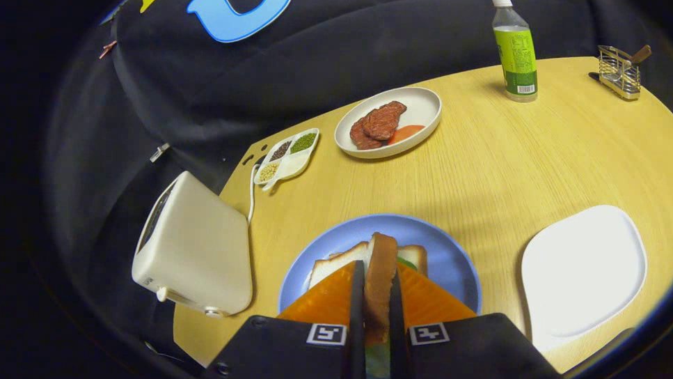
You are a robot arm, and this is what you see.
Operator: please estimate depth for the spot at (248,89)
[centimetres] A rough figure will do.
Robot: ~61 cm
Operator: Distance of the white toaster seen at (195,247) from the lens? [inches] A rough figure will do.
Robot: ~10 in
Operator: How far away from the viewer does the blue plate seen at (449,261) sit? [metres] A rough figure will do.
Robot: ~0.18 m
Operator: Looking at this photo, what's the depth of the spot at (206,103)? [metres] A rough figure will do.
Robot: ~0.67 m
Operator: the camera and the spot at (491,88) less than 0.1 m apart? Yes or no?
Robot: no
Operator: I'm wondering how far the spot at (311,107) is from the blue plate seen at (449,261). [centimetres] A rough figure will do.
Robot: ~60 cm
